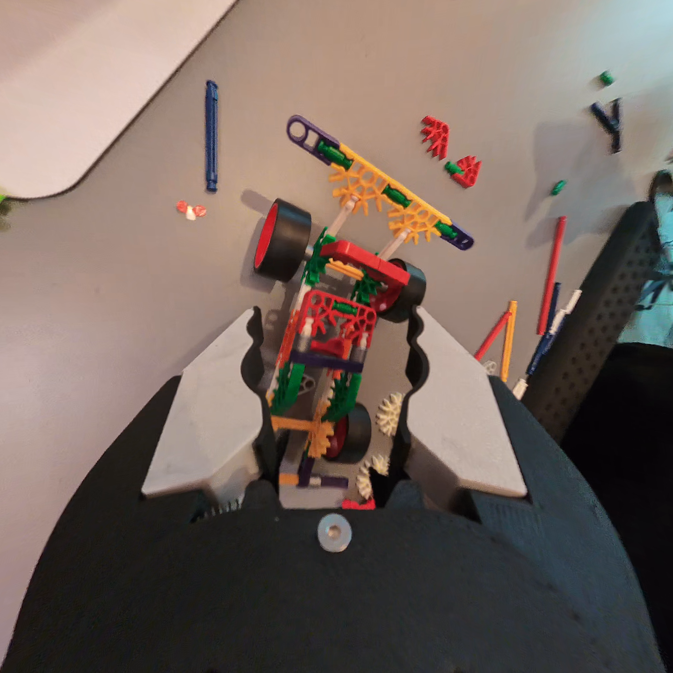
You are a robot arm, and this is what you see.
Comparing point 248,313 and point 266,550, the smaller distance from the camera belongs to point 266,550.
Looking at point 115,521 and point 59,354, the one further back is point 59,354.
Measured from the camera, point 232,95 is 162 millimeters away.
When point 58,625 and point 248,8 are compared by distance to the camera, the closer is point 58,625.
